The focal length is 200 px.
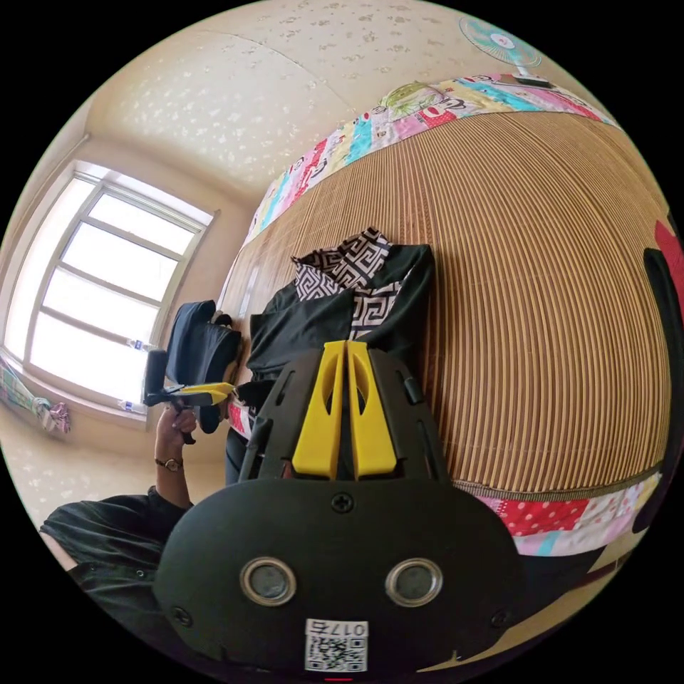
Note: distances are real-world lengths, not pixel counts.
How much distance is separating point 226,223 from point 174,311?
39.50 inches

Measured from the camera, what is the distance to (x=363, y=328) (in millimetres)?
314

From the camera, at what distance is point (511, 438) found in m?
0.153

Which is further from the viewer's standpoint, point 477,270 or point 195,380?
point 195,380

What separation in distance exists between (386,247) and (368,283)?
0.249 feet

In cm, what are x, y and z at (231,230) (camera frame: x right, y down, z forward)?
(-111.6, -119.1, 160.1)

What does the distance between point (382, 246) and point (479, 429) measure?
12.92 inches

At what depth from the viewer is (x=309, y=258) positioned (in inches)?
16.89

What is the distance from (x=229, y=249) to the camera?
1.608 m

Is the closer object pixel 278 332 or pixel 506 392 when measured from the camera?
pixel 506 392

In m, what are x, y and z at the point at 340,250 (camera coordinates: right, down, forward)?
(-0.006, -0.206, 0.384)

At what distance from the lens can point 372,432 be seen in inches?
2.73

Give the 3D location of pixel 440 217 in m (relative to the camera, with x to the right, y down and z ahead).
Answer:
(0.174, -0.235, 0.283)

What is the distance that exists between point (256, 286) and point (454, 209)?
2.373 feet

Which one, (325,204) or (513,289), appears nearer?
(513,289)

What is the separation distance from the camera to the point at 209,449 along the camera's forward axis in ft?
4.570

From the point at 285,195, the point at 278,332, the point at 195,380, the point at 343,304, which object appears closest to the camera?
the point at 343,304

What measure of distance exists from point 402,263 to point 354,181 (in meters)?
0.449

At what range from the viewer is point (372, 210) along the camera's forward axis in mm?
412

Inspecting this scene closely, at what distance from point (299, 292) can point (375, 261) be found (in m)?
0.203

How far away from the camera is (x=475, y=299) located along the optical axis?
0.221 metres

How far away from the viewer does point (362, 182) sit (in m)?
0.476

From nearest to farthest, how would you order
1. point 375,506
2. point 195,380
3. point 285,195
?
point 375,506, point 195,380, point 285,195
